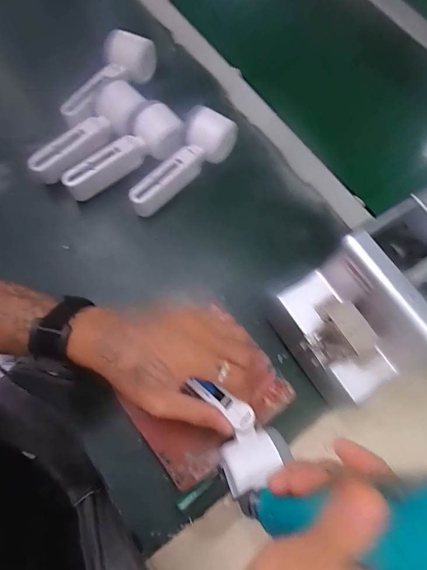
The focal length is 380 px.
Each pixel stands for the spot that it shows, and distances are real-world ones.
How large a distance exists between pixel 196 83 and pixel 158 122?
14.1cm

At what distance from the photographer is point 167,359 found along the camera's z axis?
307mm

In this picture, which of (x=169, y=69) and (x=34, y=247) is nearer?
(x=34, y=247)

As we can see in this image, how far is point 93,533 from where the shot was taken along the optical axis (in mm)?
480

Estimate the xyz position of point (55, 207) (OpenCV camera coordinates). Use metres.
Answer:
(-0.202, -0.099, 0.486)

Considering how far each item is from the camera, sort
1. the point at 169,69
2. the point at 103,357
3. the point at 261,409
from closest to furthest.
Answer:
1. the point at 103,357
2. the point at 261,409
3. the point at 169,69

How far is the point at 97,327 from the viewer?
1.082 feet

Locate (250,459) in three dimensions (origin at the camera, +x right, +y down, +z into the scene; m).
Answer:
(0.032, 0.153, 0.333)

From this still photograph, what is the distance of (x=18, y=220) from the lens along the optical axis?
48.7 cm

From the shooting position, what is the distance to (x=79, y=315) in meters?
0.341

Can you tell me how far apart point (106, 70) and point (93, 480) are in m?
0.534

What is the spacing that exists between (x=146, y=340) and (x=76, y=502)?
302mm

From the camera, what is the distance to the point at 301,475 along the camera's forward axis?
0.235 meters

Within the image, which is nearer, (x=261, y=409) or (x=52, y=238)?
(x=261, y=409)

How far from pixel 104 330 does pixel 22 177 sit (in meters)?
0.263

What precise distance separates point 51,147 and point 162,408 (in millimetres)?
337

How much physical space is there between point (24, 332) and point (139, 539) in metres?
0.229

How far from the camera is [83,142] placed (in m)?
0.460

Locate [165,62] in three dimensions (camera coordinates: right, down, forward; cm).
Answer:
(-7.0, -32.4, 55.2)

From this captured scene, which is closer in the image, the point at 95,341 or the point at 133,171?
the point at 95,341

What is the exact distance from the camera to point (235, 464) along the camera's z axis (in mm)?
335

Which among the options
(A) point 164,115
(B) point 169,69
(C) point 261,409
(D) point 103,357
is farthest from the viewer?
(B) point 169,69

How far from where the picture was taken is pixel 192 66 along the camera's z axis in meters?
0.550
